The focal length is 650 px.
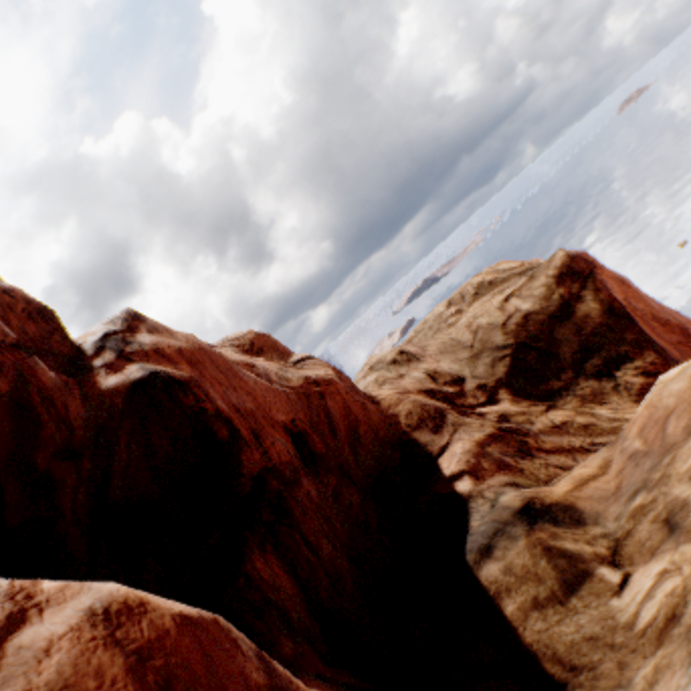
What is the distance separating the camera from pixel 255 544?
8429 millimetres

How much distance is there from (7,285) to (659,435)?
1001cm

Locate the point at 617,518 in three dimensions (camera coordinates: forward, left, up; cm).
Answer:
(881, -358, -236)

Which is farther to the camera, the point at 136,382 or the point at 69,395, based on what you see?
the point at 136,382

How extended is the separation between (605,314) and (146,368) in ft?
37.0

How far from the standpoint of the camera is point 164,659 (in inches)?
152

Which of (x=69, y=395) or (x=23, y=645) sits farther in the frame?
(x=69, y=395)

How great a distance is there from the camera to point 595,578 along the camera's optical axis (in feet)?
26.7

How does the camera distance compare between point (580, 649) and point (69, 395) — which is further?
point (69, 395)

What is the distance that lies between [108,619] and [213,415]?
507cm

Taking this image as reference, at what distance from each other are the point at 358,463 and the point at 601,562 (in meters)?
5.43

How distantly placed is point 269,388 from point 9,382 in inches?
209

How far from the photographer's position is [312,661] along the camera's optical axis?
6990 mm

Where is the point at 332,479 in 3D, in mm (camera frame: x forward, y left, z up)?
(11791, 268, -2535)

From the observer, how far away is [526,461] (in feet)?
39.8

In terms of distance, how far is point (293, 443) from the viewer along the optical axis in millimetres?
11215

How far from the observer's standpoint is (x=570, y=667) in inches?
280

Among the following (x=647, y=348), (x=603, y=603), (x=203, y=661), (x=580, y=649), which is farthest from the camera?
(x=647, y=348)

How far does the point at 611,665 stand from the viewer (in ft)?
22.4

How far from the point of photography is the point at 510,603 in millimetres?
8363

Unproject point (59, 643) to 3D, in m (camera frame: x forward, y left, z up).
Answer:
(3.72, 1.84, -1.91)

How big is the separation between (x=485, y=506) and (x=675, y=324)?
958 cm

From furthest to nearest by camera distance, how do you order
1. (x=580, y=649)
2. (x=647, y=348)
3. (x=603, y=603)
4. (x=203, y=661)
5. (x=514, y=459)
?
(x=647, y=348), (x=514, y=459), (x=603, y=603), (x=580, y=649), (x=203, y=661)
